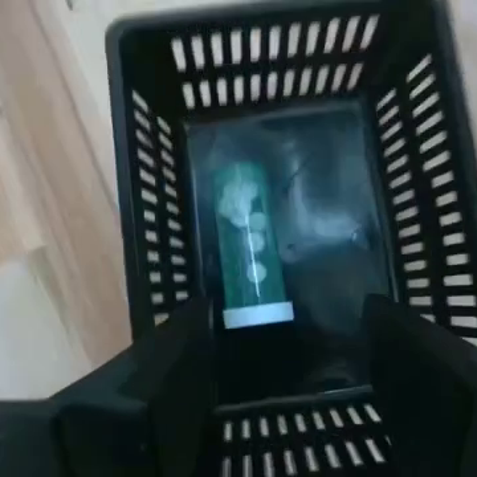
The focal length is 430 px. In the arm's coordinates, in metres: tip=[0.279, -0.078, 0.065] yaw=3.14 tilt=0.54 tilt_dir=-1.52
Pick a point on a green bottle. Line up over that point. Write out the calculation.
Green bottle: pixel (259, 305)
Going straight down, the gripper lands at: (278, 317)
Error right in the picture ~ -0.007 m
Error up in the picture ~ 0.005 m
Picture right, in the arm's axes = (cos(yaw), sin(yaw)) = (cos(3.14), sin(3.14)) = (-1.000, 0.002)
Picture up, in the arm's axes = (-sin(yaw), cos(yaw)) = (-0.002, -1.000)
Move = error right * picture right + error up * picture up = -0.007 * (-1.000, 0.002) + 0.005 * (-0.002, -1.000) = (0.007, -0.005) m
Goal = tip + move = (0.279, -0.078) + (0.007, -0.005) = (0.286, -0.083) m
Length of the move = sqrt(0.007**2 + (-0.005)**2) = 0.009 m
Lined up before moving (within 0.02 m)? 0.009 < 0.02, so yes
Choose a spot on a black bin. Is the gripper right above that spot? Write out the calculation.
Black bin: pixel (309, 88)
Going straight down, the gripper lands at: (278, 317)
Error right in the picture ~ 0.015 m
Error up in the picture ~ 0.094 m
Picture right, in the arm's axes = (cos(yaw), sin(yaw)) = (cos(3.14), sin(3.14)) = (-1.000, 0.002)
Picture up, in the arm's axes = (-sin(yaw), cos(yaw)) = (-0.002, -1.000)
Move = error right * picture right + error up * picture up = 0.015 * (-1.000, 0.002) + 0.094 * (-0.002, -1.000) = (-0.015, -0.094) m
Goal = tip + move = (0.279, -0.078) + (-0.015, -0.094) = (0.264, -0.172) m
Length of the move = sqrt((-0.015)**2 + (-0.094)**2) = 0.095 m
Lined up (within 0.02 m)? 0.095 >= 0.02, so no
